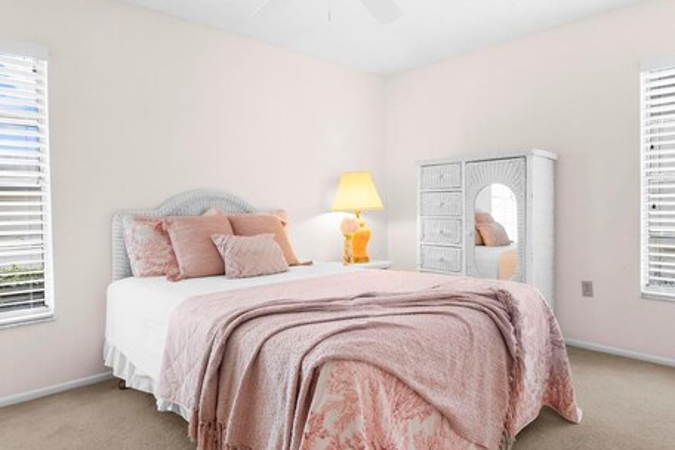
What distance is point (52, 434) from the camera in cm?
231

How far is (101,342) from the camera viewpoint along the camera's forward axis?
9.92 ft

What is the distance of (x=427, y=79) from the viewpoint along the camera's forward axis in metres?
4.60

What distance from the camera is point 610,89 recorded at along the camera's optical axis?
3490 millimetres

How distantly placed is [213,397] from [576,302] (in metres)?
3.05

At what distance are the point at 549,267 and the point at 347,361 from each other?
2860 mm

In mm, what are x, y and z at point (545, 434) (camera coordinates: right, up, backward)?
(989, -997, -2305)

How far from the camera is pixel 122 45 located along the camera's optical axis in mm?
3078

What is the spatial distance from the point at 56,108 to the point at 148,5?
37.7 inches

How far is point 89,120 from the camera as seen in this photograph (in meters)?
2.94

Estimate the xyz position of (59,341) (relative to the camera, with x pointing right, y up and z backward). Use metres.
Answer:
(-1.71, -0.72, -2.86)

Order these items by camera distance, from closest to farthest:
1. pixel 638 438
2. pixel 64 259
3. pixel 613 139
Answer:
pixel 638 438 → pixel 64 259 → pixel 613 139

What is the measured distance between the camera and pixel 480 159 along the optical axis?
148 inches

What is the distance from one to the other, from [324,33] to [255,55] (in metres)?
0.61

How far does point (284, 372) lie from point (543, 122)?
326cm

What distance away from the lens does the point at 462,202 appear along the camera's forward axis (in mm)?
3869

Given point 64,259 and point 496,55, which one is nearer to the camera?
point 64,259

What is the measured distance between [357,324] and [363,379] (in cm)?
27

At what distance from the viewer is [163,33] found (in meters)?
3.28

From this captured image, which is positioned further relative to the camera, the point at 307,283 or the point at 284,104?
the point at 284,104

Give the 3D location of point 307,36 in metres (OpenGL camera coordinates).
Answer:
(-0.25, 1.54, -3.77)

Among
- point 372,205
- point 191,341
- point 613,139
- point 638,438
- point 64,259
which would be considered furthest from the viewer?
point 372,205
